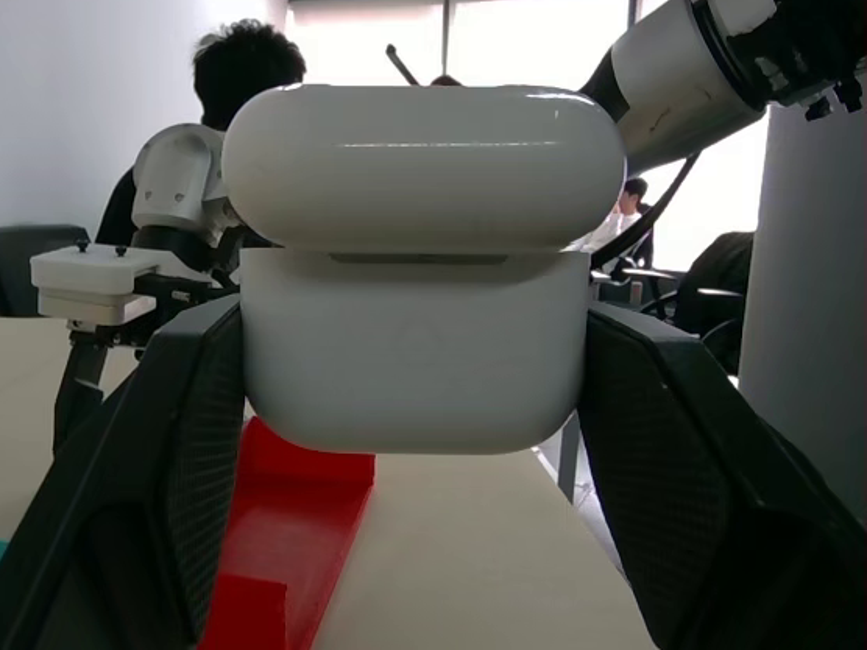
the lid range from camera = 7.5 centimeters
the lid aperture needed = 2.1 centimeters
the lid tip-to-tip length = 5.1 centimeters
